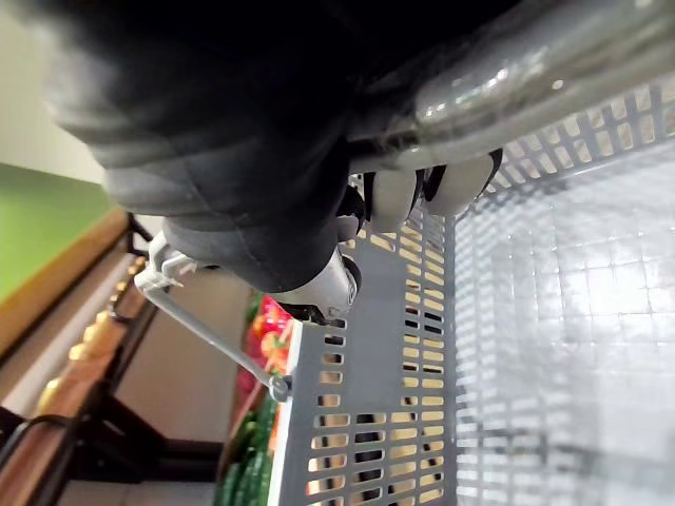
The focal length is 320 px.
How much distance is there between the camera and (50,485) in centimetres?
58.2

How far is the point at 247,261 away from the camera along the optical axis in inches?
2.95

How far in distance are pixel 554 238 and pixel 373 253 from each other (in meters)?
0.15

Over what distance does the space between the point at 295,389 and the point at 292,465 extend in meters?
0.05

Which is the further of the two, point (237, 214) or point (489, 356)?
point (489, 356)

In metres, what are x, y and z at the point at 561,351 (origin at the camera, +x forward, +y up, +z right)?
(0.251, -0.068, 0.184)

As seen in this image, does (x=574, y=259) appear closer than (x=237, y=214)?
No

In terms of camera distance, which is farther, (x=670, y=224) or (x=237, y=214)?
(x=670, y=224)

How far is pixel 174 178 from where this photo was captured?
0.05 meters

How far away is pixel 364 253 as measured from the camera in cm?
26.5

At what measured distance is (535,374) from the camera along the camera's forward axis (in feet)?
0.86

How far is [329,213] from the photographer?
0.07 metres

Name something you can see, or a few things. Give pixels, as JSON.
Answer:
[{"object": "handle", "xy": [212, 339]}]

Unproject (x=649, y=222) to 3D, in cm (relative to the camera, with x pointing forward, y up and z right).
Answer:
(22.1, 3.0, 22.6)

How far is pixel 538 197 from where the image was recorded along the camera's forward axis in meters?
0.28

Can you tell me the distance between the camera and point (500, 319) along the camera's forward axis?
292 mm

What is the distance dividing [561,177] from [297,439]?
11.92 inches

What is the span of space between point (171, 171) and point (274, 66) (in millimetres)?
23
